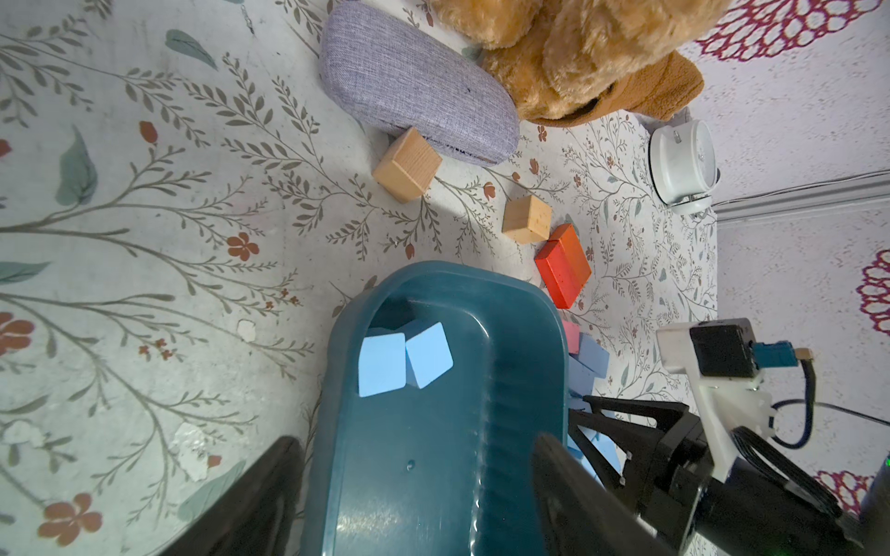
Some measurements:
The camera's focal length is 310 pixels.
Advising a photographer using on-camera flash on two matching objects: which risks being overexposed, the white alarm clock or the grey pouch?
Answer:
the grey pouch
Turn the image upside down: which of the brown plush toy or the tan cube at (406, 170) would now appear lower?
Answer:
the brown plush toy
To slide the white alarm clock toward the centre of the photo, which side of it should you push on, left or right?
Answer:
right
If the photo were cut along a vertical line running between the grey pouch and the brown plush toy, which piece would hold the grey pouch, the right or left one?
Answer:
left
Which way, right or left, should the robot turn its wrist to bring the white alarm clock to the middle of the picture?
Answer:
right
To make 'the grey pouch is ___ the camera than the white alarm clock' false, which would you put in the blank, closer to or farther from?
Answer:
farther from
